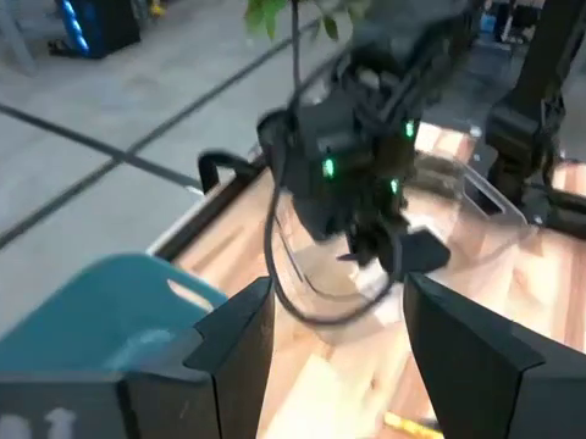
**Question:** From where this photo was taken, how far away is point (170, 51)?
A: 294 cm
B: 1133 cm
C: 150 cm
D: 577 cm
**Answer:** A: 294 cm

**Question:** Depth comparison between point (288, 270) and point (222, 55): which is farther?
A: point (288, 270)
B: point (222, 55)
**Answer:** B: point (222, 55)

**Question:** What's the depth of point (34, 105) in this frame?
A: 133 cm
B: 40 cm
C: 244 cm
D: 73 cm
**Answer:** C: 244 cm

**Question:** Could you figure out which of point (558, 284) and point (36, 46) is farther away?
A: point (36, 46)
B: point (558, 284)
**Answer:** A: point (36, 46)

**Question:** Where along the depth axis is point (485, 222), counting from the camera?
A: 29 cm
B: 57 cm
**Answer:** B: 57 cm

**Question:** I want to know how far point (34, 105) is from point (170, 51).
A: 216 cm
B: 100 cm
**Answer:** B: 100 cm

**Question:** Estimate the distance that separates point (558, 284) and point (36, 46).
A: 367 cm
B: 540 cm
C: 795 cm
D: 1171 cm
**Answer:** A: 367 cm

